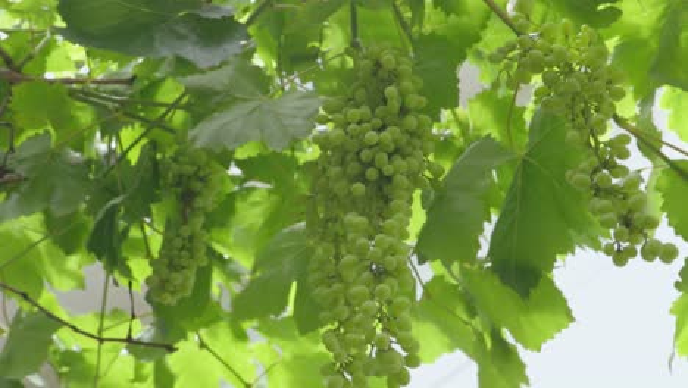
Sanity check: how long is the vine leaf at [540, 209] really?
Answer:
around 16 centimetres
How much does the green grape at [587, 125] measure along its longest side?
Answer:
around 22 centimetres
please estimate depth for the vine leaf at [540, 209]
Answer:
around 134 centimetres
